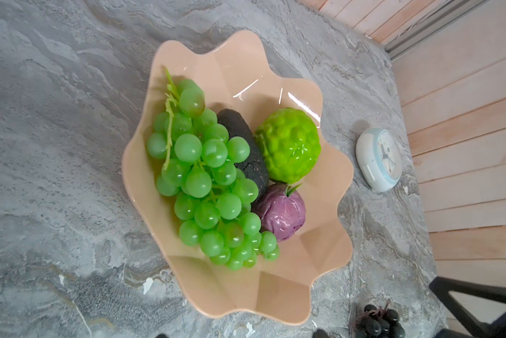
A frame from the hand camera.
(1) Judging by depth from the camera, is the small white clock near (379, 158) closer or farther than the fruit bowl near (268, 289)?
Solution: farther
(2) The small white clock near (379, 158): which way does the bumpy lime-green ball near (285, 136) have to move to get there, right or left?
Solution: right
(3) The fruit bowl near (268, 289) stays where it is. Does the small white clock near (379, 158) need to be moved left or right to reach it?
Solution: left
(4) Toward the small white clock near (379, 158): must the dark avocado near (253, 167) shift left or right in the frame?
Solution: right
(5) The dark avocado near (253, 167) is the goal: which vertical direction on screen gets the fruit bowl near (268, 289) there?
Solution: up
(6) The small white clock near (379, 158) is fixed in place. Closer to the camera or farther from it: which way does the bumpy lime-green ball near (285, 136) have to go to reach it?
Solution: farther
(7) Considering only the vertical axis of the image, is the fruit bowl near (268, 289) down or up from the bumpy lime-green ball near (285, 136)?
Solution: down
